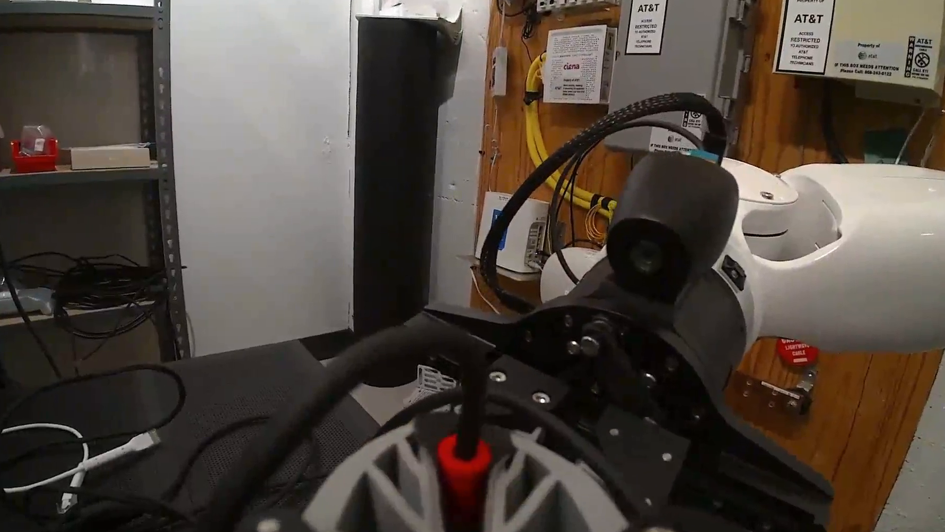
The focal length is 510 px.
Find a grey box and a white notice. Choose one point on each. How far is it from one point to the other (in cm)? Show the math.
Grey box: pixel (689, 45), depth ≈ 86.8 cm
White notice: pixel (807, 19), depth ≈ 72.3 cm
Offset across the image ≈ 13.8 cm
Depth offset = 86.8 − 72.3 = 14.5 cm
Total distance = √(offset across the image² + depth offset²) = √(13.8² + 14.5²) = 20.0 cm
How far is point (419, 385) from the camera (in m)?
1.780
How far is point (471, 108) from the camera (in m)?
1.579
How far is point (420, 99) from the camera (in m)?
1.615
